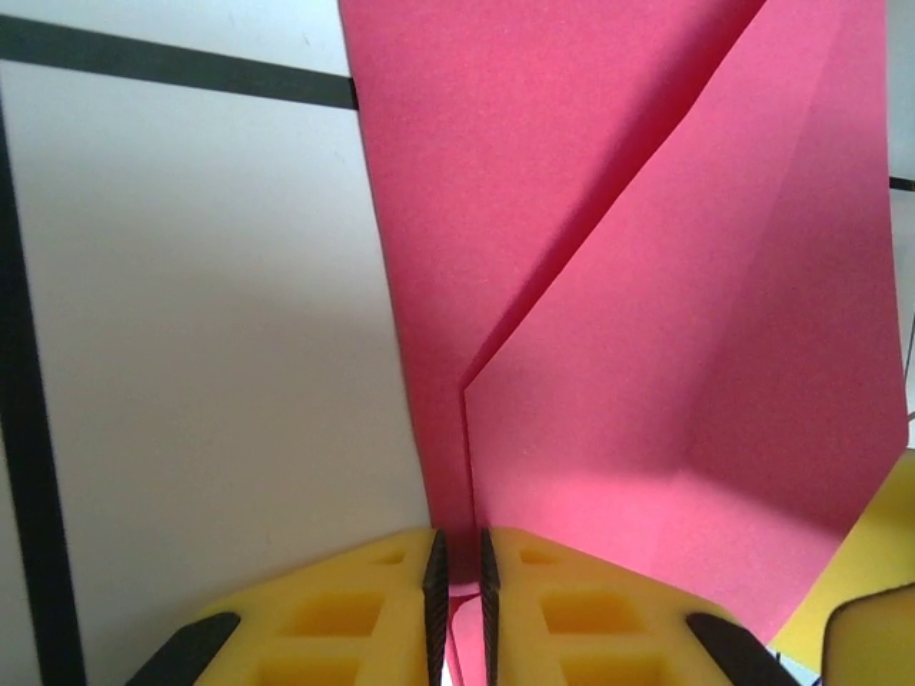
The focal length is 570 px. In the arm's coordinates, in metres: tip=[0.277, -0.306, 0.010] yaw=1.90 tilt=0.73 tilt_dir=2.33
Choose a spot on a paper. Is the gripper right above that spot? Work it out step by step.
Paper: at (646, 317)
Spot straight below the gripper: (463, 552)
Offset right in the picture: about 0.043 m
Offset up in the picture: about 0.036 m
Picture right, in the arm's axes = (cos(yaw), sin(yaw)) = (cos(1.90), sin(1.90)) = (-0.323, 0.946)
Picture up, in the arm's axes = (-sin(yaw), cos(yaw)) = (-0.946, -0.323)
Move = offset right * picture right + offset up * picture up = 0.043 * (-0.323, 0.946) + 0.036 * (-0.946, -0.323) = (-0.048, 0.029) m
New position = tip + move = (0.277, -0.306) + (-0.048, 0.029) = (0.229, -0.277) m
Length of the move = sqrt((-0.048)^2 + 0.029^2) = 0.056 m
Lined up (within 0.02 m)? 0.056 >= 0.02, so no
